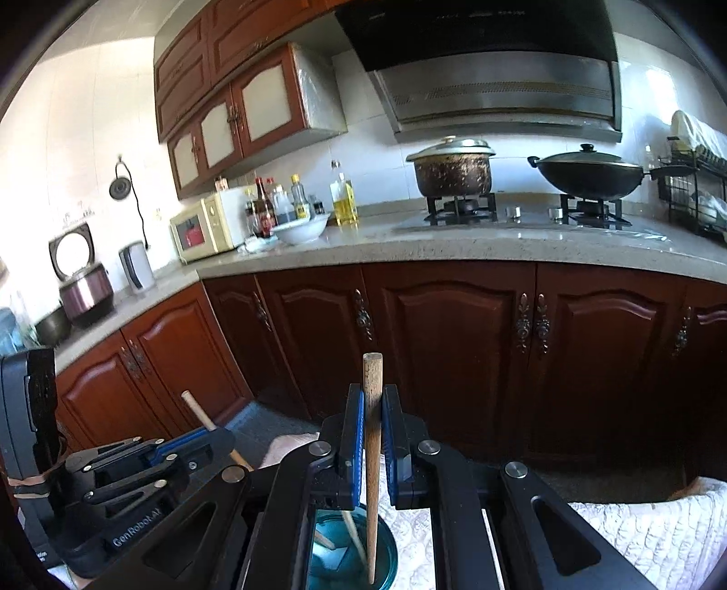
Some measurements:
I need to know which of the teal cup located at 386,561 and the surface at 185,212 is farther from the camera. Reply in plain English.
Depth comparison of the teal cup located at 386,561 and the surface at 185,212: the farther is the surface at 185,212.
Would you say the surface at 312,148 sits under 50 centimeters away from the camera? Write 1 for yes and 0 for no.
0
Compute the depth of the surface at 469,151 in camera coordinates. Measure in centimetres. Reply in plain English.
The depth of the surface at 469,151 is 55.6 centimeters.
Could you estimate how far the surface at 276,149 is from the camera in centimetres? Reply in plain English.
In this image, the depth of the surface at 276,149 is roughly 100.4 centimeters.
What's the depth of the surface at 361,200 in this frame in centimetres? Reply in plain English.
Seen from the camera, the surface at 361,200 lies at a depth of 113.3 centimeters.
